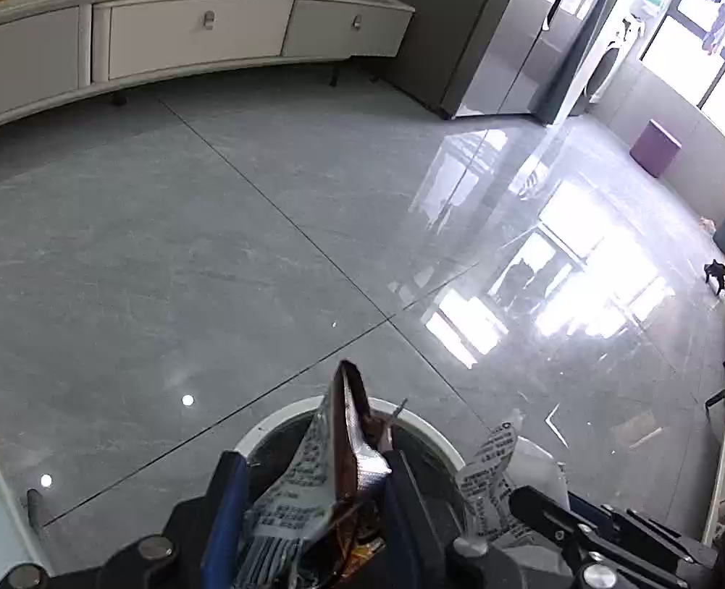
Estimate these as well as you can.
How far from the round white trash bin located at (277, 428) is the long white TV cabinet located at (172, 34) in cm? 108.2
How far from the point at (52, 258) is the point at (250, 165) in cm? 53.8
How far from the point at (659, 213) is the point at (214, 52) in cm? 252.2
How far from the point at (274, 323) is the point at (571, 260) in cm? 101.8
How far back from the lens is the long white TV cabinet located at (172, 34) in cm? 95.2
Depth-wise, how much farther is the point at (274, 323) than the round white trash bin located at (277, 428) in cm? 40.0
